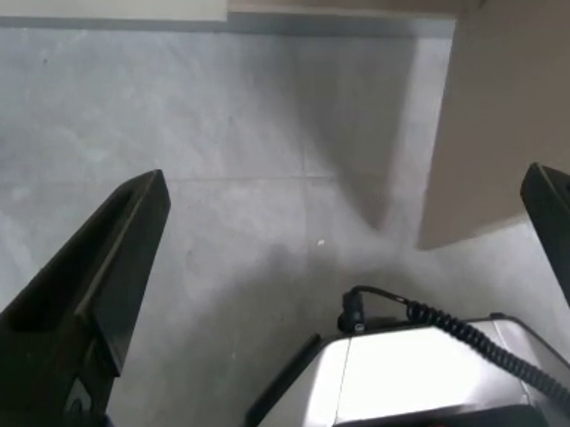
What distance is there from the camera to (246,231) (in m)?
0.775

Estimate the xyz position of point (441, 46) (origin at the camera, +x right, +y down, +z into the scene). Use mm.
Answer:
(294, -314, 880)

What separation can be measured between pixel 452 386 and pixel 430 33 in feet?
1.913

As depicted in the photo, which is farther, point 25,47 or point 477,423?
point 25,47

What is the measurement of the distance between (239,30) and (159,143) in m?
0.236

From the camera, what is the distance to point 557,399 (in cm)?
52.2

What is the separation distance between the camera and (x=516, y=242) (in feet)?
2.671

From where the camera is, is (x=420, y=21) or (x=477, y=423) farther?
(x=420, y=21)

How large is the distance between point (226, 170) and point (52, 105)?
287 mm

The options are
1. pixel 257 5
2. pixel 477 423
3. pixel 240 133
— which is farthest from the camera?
pixel 240 133

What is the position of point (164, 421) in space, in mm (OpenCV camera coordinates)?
(-174, 301, 706)

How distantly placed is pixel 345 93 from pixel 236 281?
1.232 ft

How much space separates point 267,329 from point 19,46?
0.592 meters

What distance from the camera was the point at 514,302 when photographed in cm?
79.2

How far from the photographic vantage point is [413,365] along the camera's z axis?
526 millimetres

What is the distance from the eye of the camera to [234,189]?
0.786 m

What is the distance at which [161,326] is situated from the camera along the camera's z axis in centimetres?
73.2

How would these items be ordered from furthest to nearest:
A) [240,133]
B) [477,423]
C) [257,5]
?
[240,133], [257,5], [477,423]

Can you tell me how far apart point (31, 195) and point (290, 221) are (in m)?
0.396

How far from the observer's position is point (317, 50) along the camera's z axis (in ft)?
2.770

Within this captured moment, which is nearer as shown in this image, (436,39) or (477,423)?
(477,423)

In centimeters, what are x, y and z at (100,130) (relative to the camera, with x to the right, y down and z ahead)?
(-29.0, -13.2, 77.3)

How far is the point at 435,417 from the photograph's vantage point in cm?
52.2
